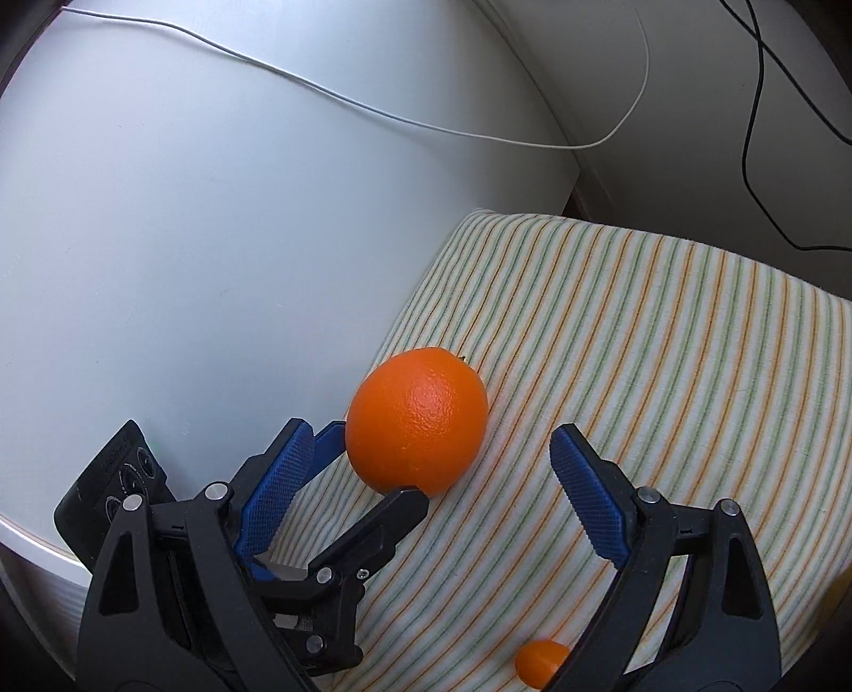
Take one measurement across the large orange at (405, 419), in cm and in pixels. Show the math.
Actual span ≈ 5.5 cm
Edge pixels: (348, 416), (485, 425)
Span in the image = √((485 − 348)² + (425 − 416)²) = 137 px
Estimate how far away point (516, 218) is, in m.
0.20
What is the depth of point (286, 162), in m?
0.15
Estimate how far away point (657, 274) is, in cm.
12.4
